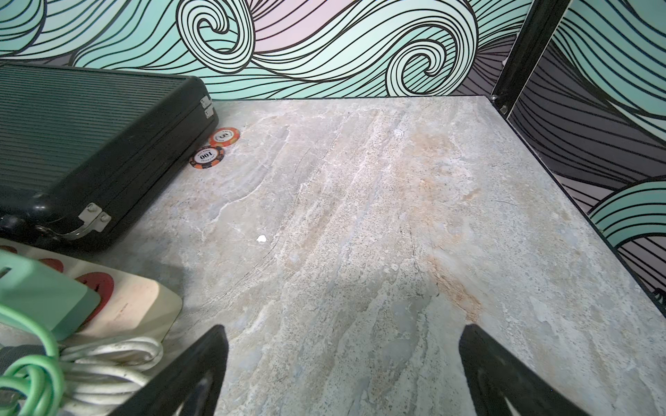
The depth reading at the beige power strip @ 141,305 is 6 inches.
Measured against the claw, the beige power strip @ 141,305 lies left.
